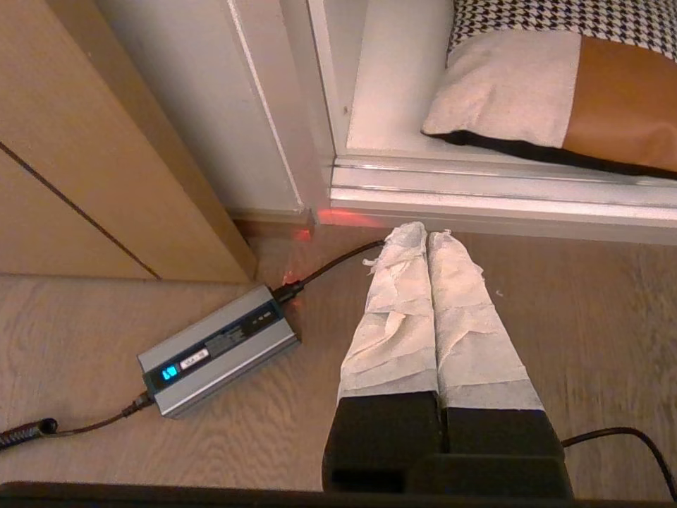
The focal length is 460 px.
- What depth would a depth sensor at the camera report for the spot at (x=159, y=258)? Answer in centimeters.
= 68.8
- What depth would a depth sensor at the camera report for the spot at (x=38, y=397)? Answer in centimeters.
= 73.0
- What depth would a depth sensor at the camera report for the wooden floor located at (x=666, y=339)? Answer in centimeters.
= 66.5
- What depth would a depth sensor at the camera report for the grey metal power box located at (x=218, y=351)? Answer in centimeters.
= 67.6
